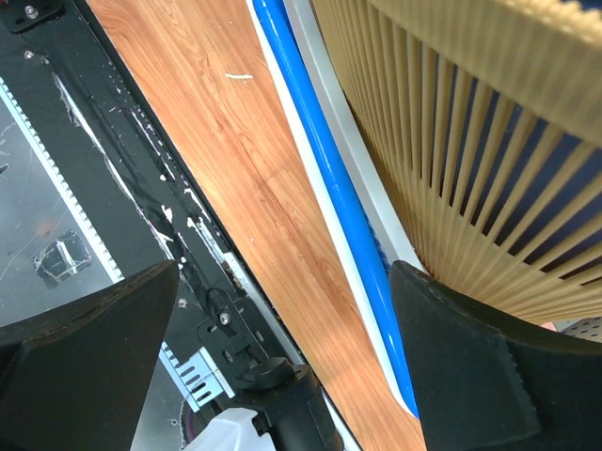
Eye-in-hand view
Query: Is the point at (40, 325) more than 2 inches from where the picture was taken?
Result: Yes.
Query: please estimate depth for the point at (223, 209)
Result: The depth of the point at (223, 209) is 16.8 inches.
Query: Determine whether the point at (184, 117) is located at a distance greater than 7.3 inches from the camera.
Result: Yes.
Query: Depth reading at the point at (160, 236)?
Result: From the lens, the point at (160, 236) is about 16.5 inches away.
